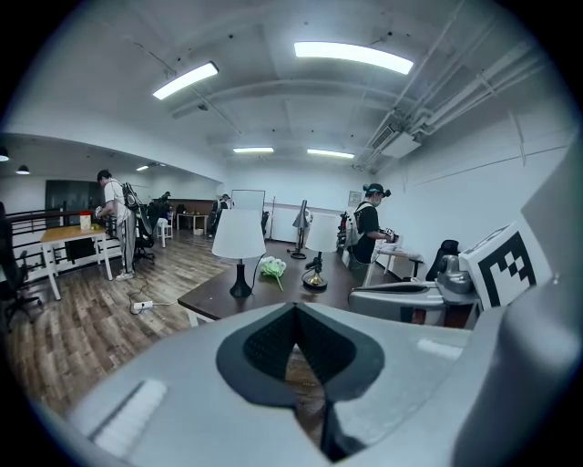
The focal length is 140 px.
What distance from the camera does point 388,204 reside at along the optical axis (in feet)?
10.456

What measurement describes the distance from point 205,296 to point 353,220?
136.1cm

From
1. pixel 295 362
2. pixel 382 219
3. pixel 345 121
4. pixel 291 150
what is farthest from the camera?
pixel 291 150

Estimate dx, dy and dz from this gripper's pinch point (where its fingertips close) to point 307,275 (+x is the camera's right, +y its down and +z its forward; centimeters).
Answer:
(8.0, 19.6, 70.3)

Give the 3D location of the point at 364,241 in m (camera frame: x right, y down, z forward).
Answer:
(0.726, 0.064, 1.295)

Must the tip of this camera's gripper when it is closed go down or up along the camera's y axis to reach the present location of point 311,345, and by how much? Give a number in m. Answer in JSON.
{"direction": "down", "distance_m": 0.028}

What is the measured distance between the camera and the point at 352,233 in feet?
4.359

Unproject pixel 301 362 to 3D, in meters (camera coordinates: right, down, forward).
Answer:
(0.064, 0.905, 0.765)

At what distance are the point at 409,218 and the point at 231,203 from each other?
4.586 metres

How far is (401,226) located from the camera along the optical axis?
2577mm

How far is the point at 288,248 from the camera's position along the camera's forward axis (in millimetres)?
1425

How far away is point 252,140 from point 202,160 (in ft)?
5.499

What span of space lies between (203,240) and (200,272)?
226.2 cm

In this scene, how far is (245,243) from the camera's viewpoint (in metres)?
0.474

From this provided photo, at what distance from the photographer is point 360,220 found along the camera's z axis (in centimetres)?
128.1

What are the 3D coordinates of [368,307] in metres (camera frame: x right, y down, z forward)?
(0.074, 0.072, 0.116)

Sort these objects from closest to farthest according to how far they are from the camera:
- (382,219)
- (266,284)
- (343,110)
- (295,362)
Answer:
(266,284), (295,362), (343,110), (382,219)

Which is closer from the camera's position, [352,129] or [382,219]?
[352,129]

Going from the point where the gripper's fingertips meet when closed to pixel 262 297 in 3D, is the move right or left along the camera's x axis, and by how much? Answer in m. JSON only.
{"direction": "left", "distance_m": 0.136}

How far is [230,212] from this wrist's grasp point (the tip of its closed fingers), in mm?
457

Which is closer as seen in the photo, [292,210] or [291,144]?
[291,144]

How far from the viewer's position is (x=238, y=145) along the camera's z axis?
12.369ft

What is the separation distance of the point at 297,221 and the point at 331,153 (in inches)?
107.31

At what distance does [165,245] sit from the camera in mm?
2784

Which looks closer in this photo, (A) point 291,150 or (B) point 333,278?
(B) point 333,278

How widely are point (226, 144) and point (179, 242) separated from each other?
10.828ft

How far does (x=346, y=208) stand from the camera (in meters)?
4.211
